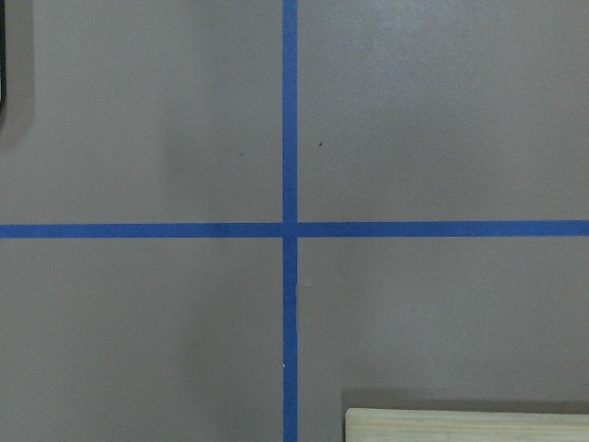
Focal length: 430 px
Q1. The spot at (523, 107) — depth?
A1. It's roughly 27.0 cm from the lens.

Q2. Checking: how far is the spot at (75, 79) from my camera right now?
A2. The spot at (75, 79) sits about 30.4 cm away.

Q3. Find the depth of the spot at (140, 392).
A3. 30.1 cm.

